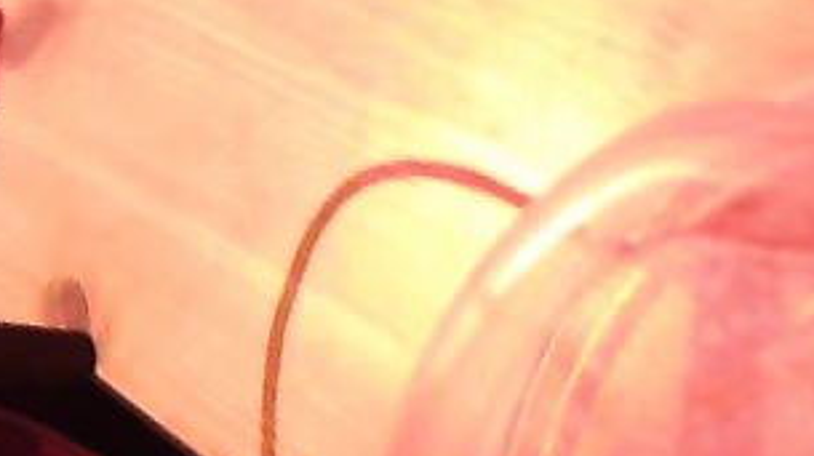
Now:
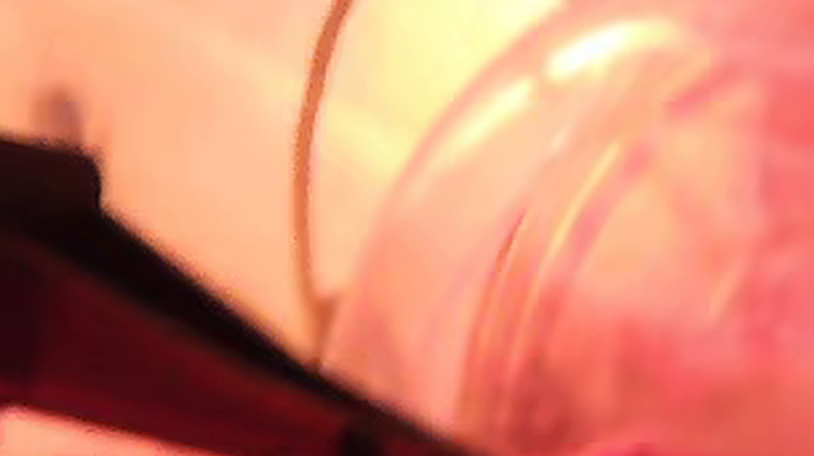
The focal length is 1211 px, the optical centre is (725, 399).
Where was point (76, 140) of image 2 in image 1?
[82, 332]
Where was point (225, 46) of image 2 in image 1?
[222, 252]
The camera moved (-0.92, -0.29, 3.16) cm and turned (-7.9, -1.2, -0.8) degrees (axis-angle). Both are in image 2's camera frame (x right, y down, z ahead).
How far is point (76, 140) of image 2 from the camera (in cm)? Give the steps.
Match in image 1: (82, 332)
Lens distortion: small
With the camera's turn undone = (82, 332) rotated by (7.9, 1.2, 0.8) degrees = (105, 155)
Disparity in x = 105 - 76 = 29 px
Pixels from centre = 105 - 725 = -620 px
Depth = (focal length · move right - pixels from centre · move ahead) / disparity = (1211 · (-0.92) - (-620) · 3.16) / 29 = (-1114.12 - (-1959.2)) / 29 = 845.08 / 29 = 29.1 cm
